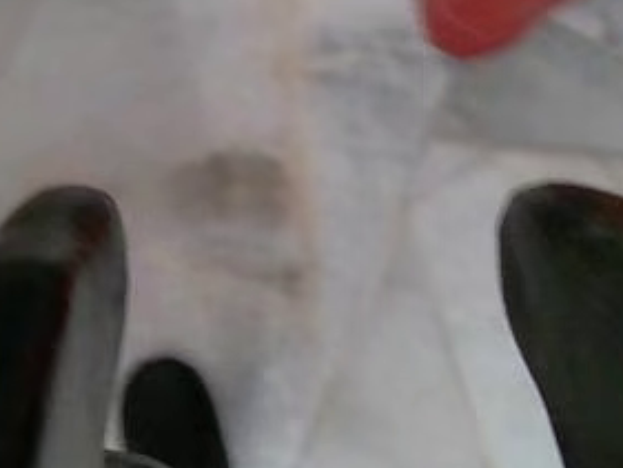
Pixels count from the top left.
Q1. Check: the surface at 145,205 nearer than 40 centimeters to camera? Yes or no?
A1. No

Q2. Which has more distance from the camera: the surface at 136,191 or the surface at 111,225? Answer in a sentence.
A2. The surface at 136,191 is farther.

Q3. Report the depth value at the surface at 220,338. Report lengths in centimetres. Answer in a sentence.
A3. It's about 65.9 centimeters away.

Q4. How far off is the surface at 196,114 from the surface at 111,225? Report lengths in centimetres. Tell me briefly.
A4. Somewhere around 58.9 centimeters.

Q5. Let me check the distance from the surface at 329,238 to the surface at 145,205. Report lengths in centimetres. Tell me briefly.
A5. Around 14.0 centimeters, point to point.

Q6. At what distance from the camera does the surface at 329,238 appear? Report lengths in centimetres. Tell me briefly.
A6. 67.3 centimeters or so.

